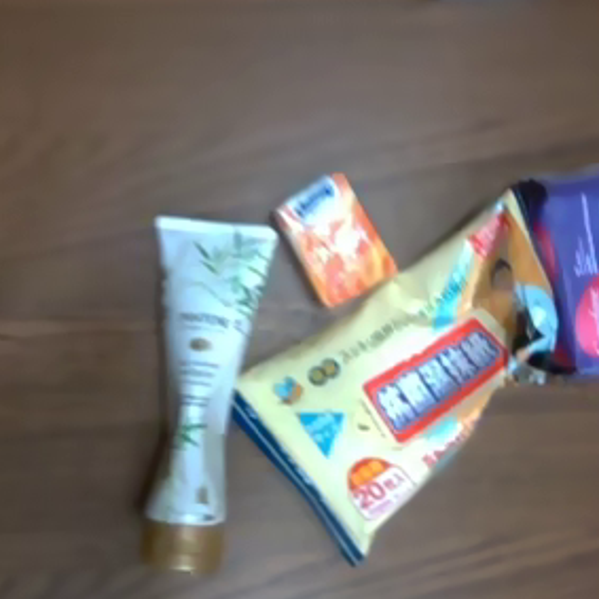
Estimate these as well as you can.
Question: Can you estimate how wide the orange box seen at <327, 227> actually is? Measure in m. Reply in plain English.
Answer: Measured across, the orange box seen at <327, 227> comes to 0.051m.

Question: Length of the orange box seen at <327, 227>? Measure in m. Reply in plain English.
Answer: Measured end to end, the orange box seen at <327, 227> is approximately 0.075m.

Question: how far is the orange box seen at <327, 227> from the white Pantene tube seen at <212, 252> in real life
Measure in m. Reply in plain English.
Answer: distance from the white Pantene tube seen at <212, 252> to the orange box seen at <327, 227> is roughly 0.075m

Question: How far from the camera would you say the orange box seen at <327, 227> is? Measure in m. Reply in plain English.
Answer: Looking through the camera, the orange box seen at <327, 227> is about 0.439m away.

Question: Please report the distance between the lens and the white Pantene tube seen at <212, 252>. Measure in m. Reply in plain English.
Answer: The z-distance from the camera to the white Pantene tube seen at <212, 252> is 0.442m.

